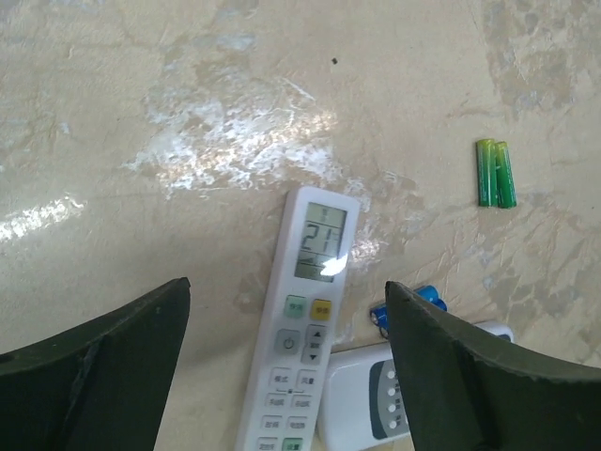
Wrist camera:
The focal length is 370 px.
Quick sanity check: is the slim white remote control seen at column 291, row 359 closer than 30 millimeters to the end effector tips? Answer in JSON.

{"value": false}

